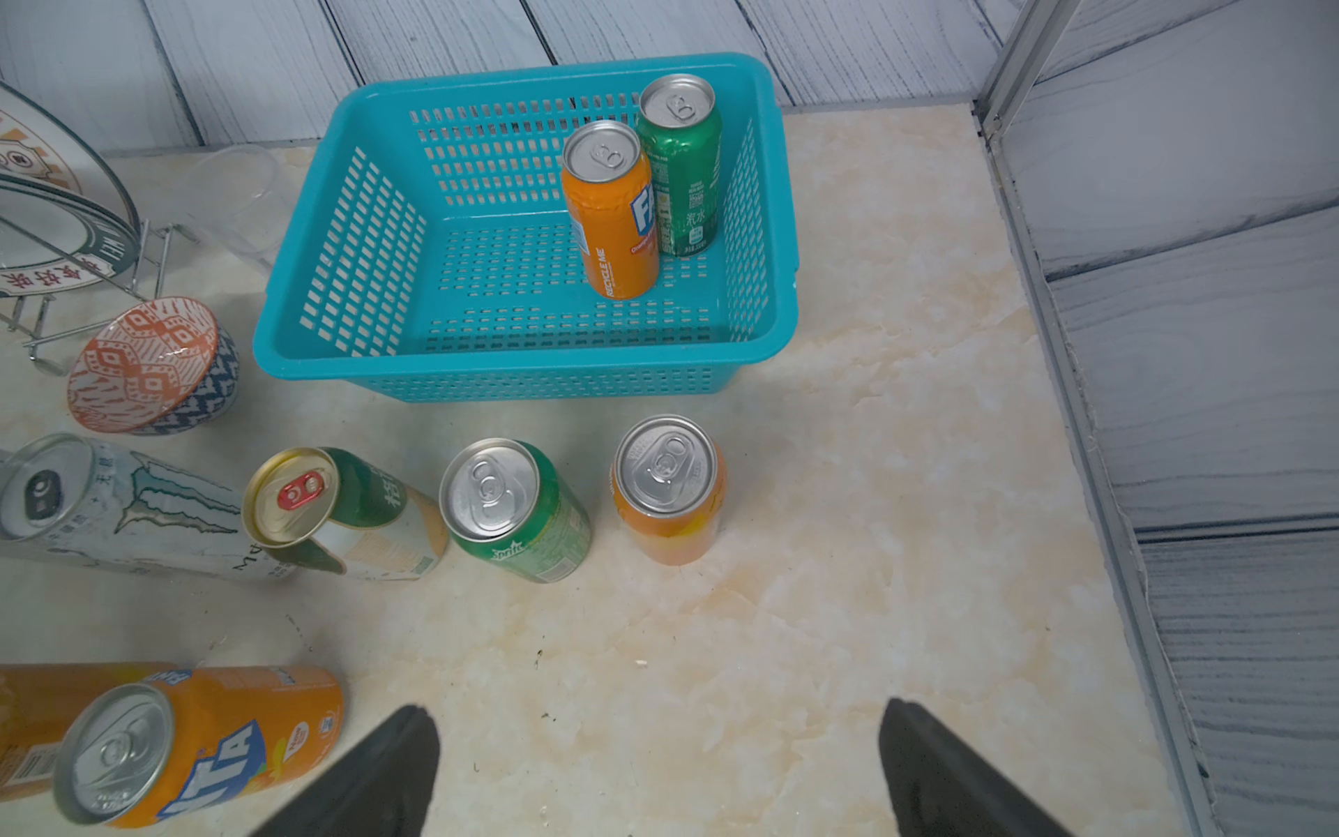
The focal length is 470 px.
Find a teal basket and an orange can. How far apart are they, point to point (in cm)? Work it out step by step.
Teal basket: pixel (429, 298), depth ~ 43.0 cm
Orange can: pixel (607, 169), depth ~ 31.2 cm
Offset across the image ~ 18.2 cm
Depth offset = 43.0 - 31.2 = 11.8 cm
Distance = sqrt(offset across the image**2 + depth offset**2) = sqrt(18.2**2 + 11.8**2) = 21.7 cm
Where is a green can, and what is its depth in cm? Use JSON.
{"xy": [681, 117], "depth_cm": 32.7}
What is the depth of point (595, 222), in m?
0.332
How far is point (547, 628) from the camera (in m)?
0.327
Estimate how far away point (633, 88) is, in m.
0.376
